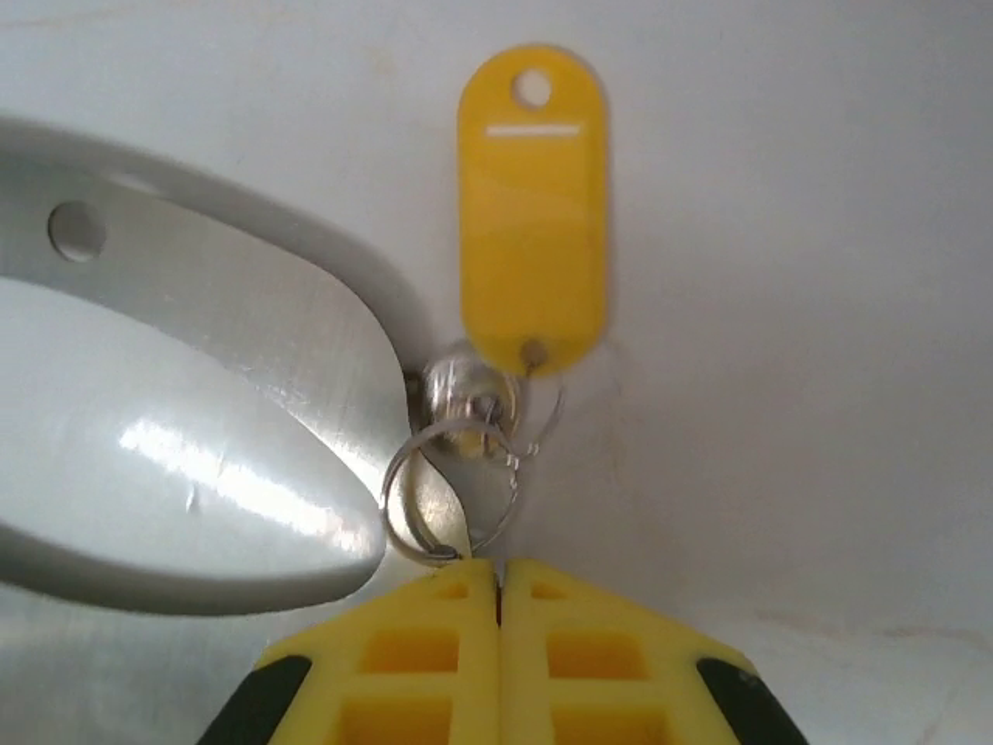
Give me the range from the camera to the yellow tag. 0.091 m.
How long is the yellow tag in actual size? 0.048 m.
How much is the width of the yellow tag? 0.022 m.
